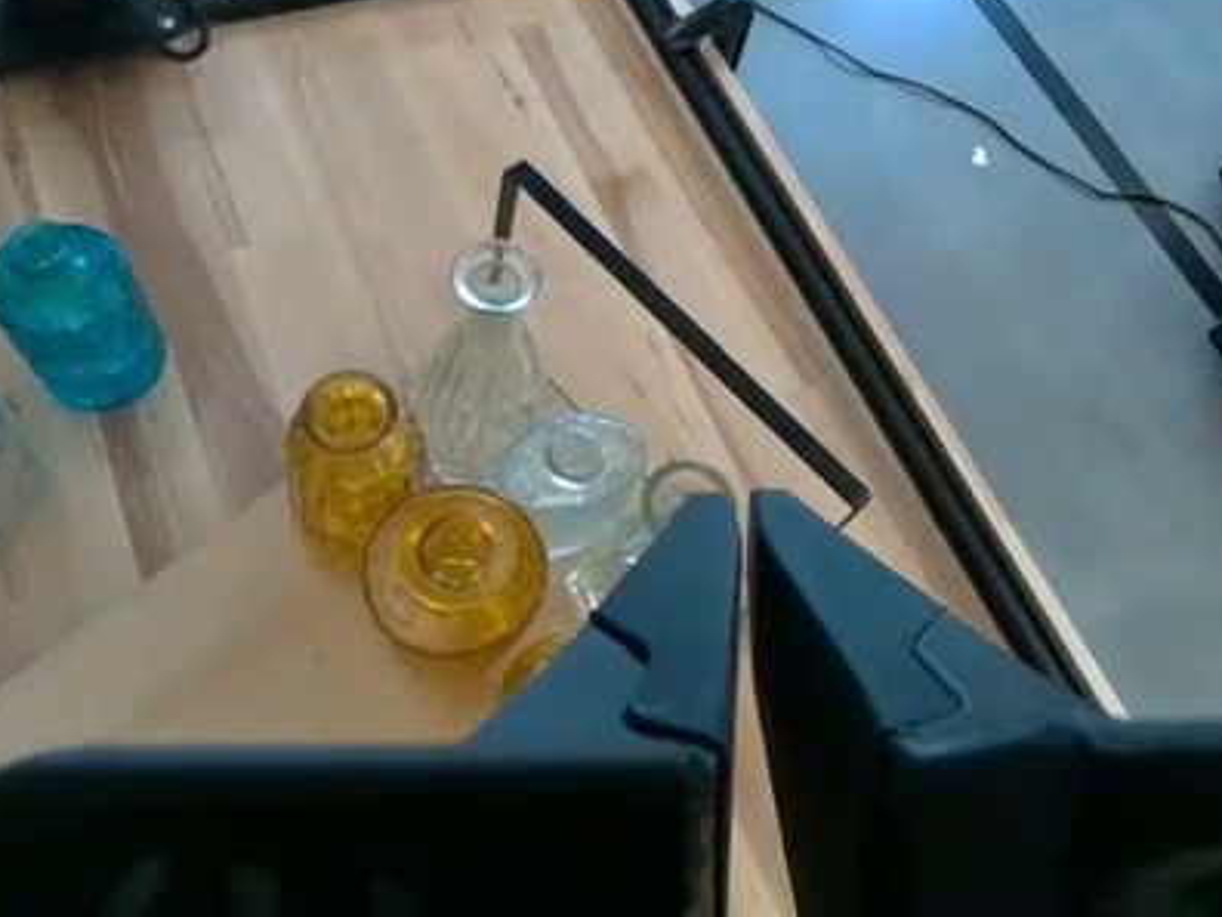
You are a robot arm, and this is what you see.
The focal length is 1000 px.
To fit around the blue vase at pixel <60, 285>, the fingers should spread 2.4 inches.
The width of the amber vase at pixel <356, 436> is 2.1 inches.
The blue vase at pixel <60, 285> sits 17.9 inches from the camera.
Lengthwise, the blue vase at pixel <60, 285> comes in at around 4.0 inches.
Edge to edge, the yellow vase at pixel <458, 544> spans 2.7 inches.
